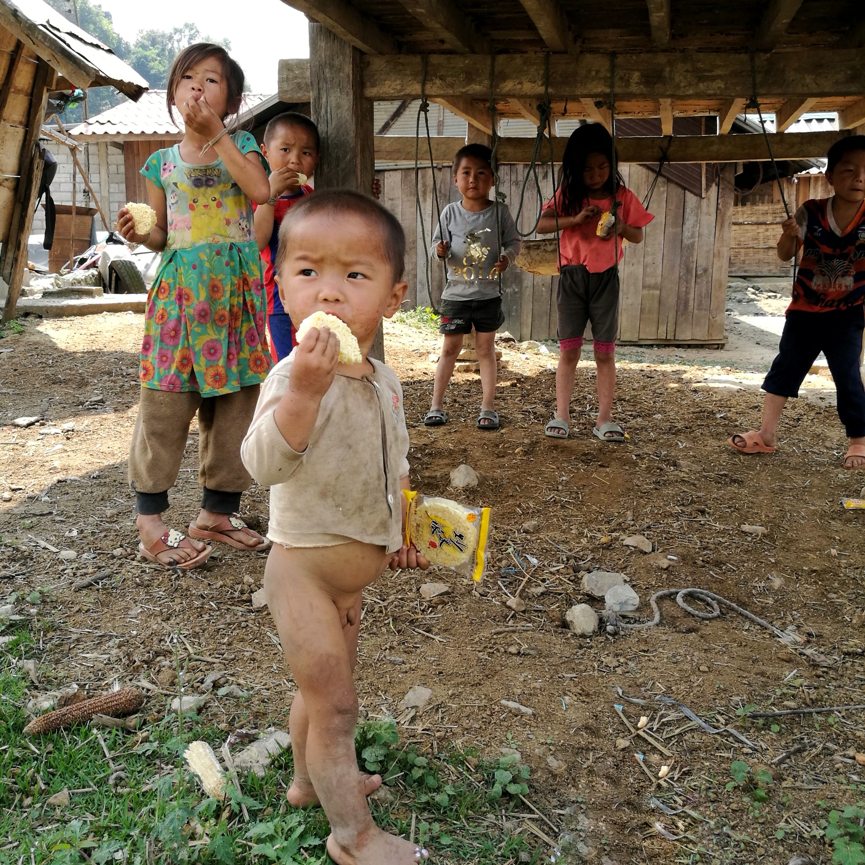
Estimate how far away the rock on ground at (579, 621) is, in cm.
294.7
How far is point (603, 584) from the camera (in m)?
3.244
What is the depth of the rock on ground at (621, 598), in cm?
310.0
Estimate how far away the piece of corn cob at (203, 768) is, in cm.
201.4
